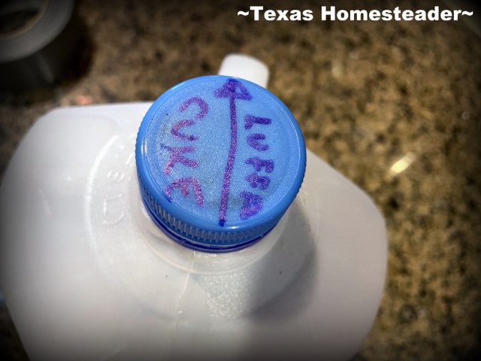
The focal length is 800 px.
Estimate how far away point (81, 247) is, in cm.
23.0
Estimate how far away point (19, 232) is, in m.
0.24
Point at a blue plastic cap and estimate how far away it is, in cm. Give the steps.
Location: (219, 162)
Edges: (209, 251), (228, 77)
Apparent span = sqrt((228 - 209)**2 + (251 - 77)**2) = 175 px
Actual span ~ 4.2 cm
Depth = focal length * actual span / apparent span = 800 * 4.2 / 175 = 19.2 cm
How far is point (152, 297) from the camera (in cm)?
22.5
